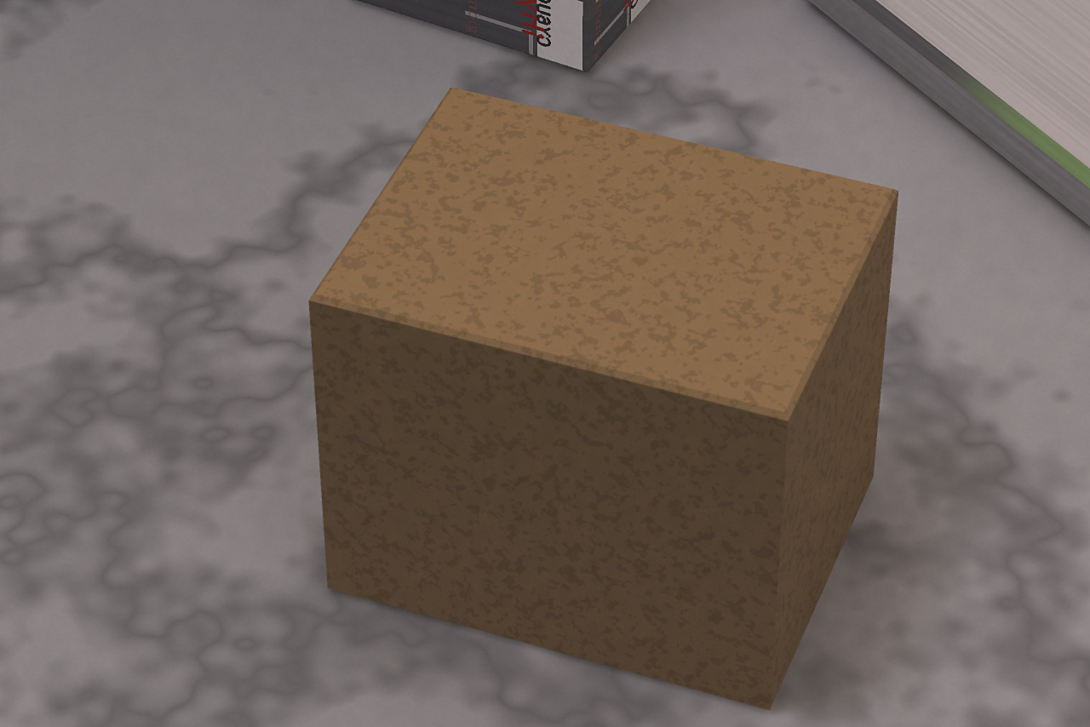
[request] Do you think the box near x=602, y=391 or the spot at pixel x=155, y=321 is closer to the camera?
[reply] the box near x=602, y=391
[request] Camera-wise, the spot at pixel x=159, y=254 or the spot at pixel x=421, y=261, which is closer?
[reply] the spot at pixel x=421, y=261
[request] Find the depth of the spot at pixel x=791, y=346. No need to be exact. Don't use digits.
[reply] forty-nine centimetres
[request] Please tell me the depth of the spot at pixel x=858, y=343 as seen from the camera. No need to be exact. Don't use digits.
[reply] fifty-two centimetres
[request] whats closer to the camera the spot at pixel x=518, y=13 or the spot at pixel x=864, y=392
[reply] the spot at pixel x=864, y=392
